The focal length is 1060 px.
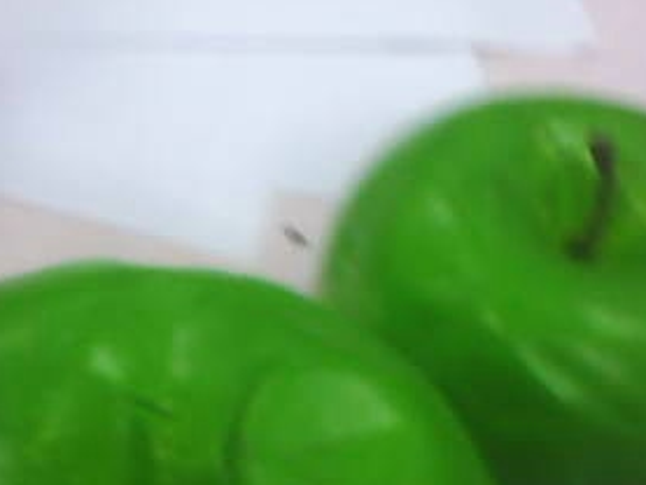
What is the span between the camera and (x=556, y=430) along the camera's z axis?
0.164 meters

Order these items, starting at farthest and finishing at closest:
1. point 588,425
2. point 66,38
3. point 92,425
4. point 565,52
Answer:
point 565,52 > point 66,38 > point 588,425 > point 92,425

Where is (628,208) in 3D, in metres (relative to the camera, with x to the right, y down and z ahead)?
(0.047, -0.005, 0.171)

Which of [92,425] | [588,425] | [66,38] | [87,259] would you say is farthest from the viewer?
[66,38]

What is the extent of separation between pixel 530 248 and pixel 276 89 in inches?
4.36

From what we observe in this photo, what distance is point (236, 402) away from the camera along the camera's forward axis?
9.8cm

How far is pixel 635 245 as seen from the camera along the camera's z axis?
0.167 m

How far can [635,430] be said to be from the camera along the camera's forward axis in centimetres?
16.2

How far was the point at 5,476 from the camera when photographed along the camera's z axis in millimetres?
88

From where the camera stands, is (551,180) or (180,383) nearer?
(180,383)

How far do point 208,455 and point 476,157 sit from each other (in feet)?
0.311

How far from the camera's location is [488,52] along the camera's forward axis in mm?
284

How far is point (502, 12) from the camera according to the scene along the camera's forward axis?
0.966 ft

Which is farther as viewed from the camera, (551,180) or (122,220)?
(122,220)

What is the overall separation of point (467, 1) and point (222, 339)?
21.3 cm

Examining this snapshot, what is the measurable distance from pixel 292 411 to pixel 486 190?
0.083m

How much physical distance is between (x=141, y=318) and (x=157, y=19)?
17.7 cm

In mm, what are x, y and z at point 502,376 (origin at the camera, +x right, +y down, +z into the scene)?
(27, 20, 164)

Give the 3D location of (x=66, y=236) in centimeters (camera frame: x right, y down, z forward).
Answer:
(-5.4, -0.1, 22.1)

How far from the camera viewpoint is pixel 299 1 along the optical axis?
0.280 m

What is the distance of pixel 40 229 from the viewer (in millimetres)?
221

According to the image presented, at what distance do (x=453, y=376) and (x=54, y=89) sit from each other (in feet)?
0.414
